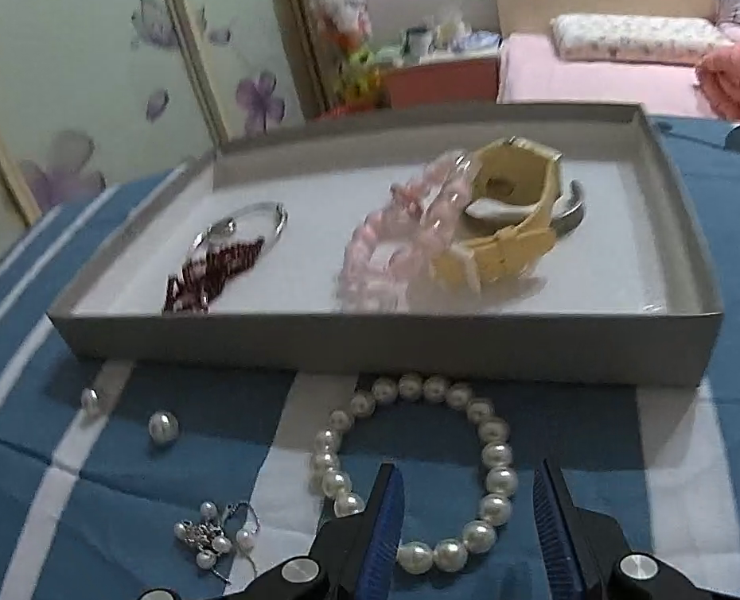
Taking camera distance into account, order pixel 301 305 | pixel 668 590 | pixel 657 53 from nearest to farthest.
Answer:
pixel 668 590 → pixel 301 305 → pixel 657 53

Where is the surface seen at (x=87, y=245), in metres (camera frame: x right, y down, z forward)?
(-0.270, -0.057, 0.407)

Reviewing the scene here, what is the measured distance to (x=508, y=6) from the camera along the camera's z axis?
1732mm

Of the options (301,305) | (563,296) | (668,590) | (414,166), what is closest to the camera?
(668,590)

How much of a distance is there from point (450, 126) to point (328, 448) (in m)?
0.24

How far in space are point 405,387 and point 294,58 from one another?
2.19 m

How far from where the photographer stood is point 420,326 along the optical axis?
0.16 metres

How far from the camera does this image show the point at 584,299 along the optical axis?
0.611ft

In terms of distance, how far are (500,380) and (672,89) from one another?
143.5cm

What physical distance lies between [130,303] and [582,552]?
0.29 m

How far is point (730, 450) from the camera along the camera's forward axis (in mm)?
119

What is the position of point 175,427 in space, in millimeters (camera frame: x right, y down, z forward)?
(-83, 50, 189)

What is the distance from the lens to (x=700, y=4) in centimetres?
141.6

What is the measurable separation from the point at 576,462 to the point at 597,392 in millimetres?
29

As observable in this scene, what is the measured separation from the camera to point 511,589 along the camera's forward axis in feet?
0.37

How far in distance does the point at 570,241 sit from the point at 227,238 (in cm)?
20.9

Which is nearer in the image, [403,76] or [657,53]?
[657,53]

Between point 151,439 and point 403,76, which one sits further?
point 403,76

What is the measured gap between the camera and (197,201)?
14.55 inches

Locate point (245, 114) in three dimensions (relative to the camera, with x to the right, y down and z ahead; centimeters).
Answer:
(-48.1, -68.5, 169.2)

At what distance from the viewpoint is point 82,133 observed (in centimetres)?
103.7

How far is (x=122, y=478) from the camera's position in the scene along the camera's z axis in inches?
7.15

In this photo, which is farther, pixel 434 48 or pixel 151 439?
pixel 434 48
